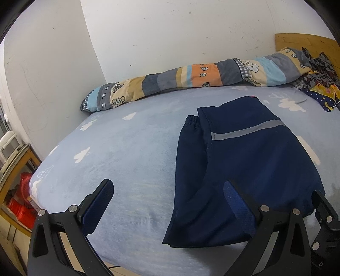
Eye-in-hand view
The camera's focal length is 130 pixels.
> I want to know how far point (x=116, y=87) is from the bed at pixel (x=127, y=148).
26.1 in
> Figure out the depth difference between the elastic cuff at pixel (x=191, y=119) and the closer point (x=105, y=243)
6.3 in
> How far does the patchwork bolster at pixel (x=191, y=78) lie from the point of view of this shot?
26.1 in
> From the camera, how far is the navy garment at pixel (x=244, y=161)?
7.3 in
> Camera distance of the bed at pixel (x=127, y=148)?
15.0 in
